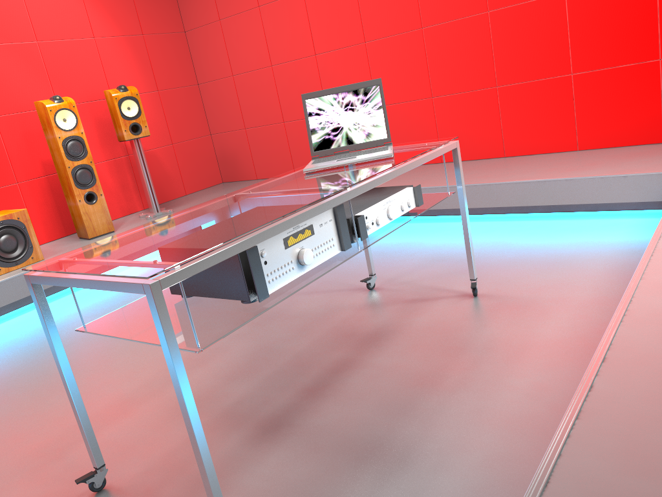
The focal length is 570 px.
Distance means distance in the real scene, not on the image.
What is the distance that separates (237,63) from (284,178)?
11.7 ft

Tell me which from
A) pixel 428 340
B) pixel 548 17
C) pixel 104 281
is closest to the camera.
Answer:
pixel 104 281

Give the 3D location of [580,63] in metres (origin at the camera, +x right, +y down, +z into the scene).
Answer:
(1.59, -1.18, 3.66)

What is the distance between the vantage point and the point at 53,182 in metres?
4.56

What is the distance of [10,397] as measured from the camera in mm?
2437

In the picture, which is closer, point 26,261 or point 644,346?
point 644,346

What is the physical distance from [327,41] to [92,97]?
2.02 metres

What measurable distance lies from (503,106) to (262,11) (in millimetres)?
2279

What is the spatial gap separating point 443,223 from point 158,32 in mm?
3375

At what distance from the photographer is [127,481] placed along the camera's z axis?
1.70m

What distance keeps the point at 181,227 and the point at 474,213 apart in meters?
2.56

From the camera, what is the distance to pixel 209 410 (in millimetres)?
1998

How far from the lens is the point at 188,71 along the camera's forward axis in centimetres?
560

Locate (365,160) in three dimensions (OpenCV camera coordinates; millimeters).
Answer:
(127, -324, 2104)

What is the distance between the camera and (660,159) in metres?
3.15

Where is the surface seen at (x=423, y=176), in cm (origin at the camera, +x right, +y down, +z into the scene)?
(66, -51, 407)

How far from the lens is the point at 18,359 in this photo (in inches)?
113

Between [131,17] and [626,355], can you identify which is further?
[131,17]

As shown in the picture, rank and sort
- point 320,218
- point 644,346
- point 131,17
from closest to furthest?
1. point 644,346
2. point 320,218
3. point 131,17

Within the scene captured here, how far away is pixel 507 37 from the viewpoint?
386cm

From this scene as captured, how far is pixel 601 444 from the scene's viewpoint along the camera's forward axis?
1.08 m

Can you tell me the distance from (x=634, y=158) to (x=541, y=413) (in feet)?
7.41

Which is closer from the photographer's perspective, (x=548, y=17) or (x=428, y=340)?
(x=428, y=340)
